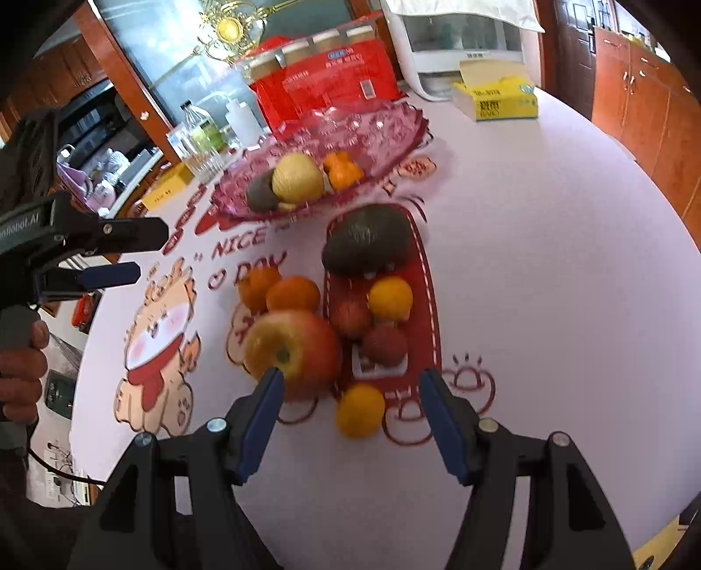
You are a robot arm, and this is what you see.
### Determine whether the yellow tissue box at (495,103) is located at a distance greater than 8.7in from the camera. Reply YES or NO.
YES.

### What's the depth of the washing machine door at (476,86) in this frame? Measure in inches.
Not in frame.

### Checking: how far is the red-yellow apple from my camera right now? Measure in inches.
6in.

